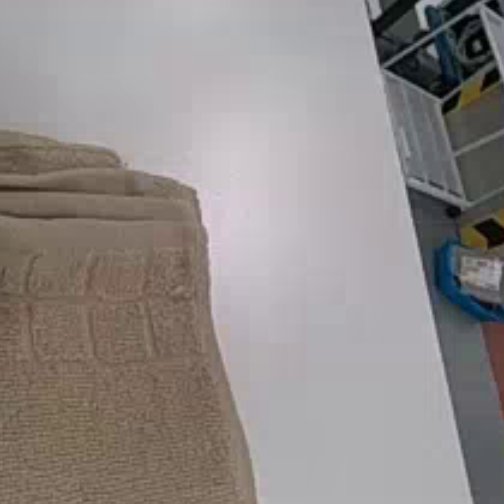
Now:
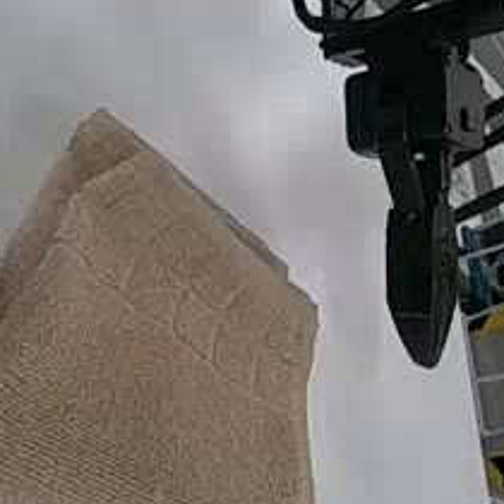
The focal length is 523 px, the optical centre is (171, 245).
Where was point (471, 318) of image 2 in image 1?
[444, 99]
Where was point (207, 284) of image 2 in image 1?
moved
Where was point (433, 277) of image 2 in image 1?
moved
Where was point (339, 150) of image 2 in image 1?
out of view
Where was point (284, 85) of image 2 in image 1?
out of view
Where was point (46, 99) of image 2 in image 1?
out of view
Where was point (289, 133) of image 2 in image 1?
out of view
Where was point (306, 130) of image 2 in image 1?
out of view
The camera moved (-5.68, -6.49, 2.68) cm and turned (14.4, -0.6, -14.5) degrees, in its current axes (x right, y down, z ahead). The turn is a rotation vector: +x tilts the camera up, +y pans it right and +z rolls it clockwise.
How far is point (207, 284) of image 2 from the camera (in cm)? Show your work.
Same point in image 1: it moved, so can't triangulate
Depth by eye ≈ 30.6 cm
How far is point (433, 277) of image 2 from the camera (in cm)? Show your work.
Same point in image 1: it moved, so can't triangulate
Depth by eye ≈ 29.7 cm
